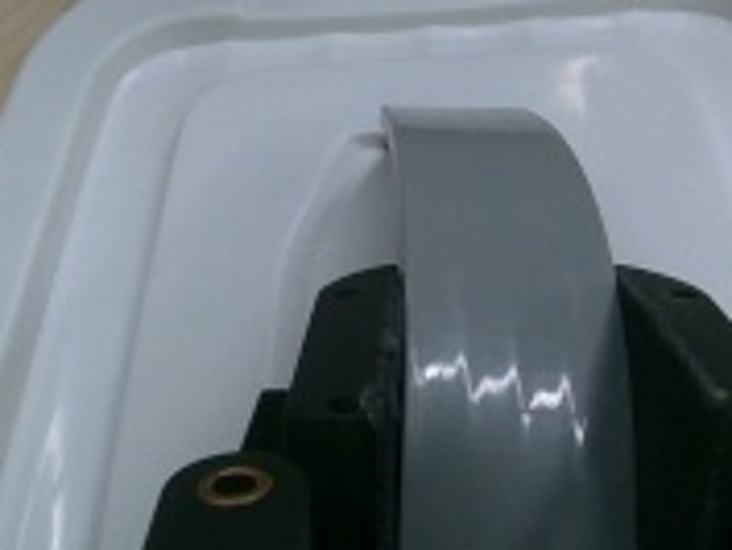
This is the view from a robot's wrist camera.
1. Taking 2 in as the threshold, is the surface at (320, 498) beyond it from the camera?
Yes.
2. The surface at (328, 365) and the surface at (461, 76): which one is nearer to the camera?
surface at (328, 365)
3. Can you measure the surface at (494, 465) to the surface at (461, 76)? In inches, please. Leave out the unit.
4.9
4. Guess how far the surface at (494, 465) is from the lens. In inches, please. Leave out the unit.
3.3
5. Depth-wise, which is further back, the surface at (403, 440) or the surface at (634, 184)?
surface at (634, 184)
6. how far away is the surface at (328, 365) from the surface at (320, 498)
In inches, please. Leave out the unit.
0.5
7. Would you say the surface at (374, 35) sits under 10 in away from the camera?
Yes.
